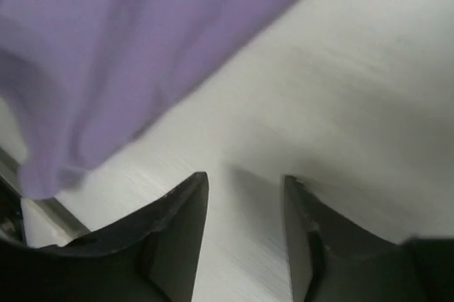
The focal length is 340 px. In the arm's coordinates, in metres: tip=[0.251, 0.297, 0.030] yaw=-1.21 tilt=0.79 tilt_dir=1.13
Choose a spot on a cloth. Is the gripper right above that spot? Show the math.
Cloth: pixel (130, 31)
Spot straight below the gripper: (262, 173)
Offset right in the image ~ -0.086 m
Offset up in the image ~ 0.063 m
Image right, in the arm's axes = (cos(yaw), sin(yaw)) = (cos(-1.21), sin(-1.21)) = (0.353, -0.936)
Image up, in the arm's axes = (-sin(yaw), cos(yaw)) = (0.936, 0.353)
Move = offset right * image right + offset up * image up = -0.086 * (0.353, -0.936) + 0.063 * (0.936, 0.353) = (0.029, 0.103) m
Target = tip + move = (0.251, 0.297) + (0.029, 0.103) = (0.280, 0.400) m
Length of the move = sqrt(0.029**2 + 0.103**2) = 0.107 m
Lined up (within 0.02 m)? 0.107 >= 0.02, so no
